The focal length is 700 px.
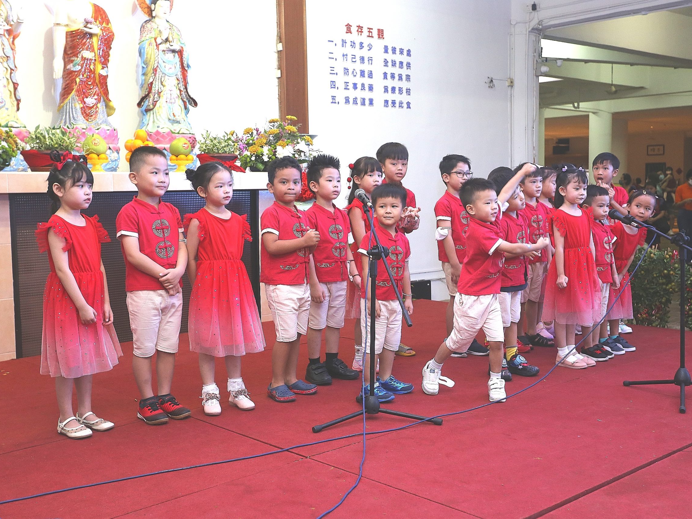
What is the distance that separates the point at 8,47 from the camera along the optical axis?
478cm

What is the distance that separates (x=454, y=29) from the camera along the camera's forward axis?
25.5 ft

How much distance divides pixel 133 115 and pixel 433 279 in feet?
11.6

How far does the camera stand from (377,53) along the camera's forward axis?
7.04 metres

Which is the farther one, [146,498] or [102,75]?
[102,75]

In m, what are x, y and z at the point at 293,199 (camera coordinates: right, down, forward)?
(-0.25, -0.29, 3.40)

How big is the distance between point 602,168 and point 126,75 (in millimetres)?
3727

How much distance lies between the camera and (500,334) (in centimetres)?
328

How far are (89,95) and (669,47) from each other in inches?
325

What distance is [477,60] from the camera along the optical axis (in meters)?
8.02

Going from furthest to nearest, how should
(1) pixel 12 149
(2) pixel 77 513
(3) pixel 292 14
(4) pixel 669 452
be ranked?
(3) pixel 292 14 > (1) pixel 12 149 > (4) pixel 669 452 > (2) pixel 77 513

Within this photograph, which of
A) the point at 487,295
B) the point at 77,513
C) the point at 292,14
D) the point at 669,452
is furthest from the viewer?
the point at 292,14

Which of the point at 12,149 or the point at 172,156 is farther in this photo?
the point at 172,156

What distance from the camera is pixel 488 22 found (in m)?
8.11

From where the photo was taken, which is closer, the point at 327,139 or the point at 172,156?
the point at 172,156

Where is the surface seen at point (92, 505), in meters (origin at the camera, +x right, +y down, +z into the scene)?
(-0.79, 0.77, 2.21)

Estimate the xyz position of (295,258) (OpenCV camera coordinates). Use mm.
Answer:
(-239, -6, 3291)

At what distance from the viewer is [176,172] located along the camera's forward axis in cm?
516

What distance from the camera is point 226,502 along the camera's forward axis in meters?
2.21

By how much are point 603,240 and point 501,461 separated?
198cm

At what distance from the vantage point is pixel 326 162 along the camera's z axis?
11.5ft

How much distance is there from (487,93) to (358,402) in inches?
228

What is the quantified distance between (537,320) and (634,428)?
182cm
